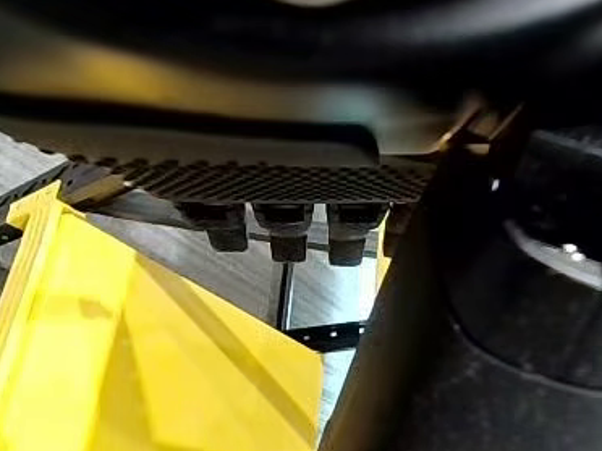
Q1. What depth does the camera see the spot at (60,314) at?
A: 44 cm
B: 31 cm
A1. A: 44 cm

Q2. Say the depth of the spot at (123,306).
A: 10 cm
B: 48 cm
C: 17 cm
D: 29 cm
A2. B: 48 cm

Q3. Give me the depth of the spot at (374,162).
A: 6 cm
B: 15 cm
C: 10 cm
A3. A: 6 cm

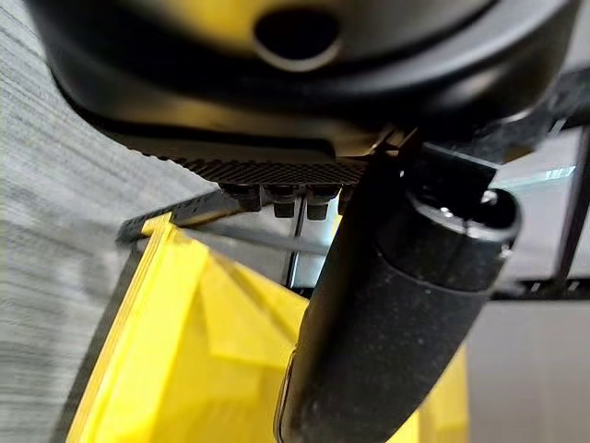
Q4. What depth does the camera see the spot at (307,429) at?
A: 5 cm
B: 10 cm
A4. B: 10 cm

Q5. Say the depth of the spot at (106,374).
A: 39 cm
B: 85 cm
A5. A: 39 cm

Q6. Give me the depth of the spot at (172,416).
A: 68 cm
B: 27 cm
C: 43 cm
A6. C: 43 cm

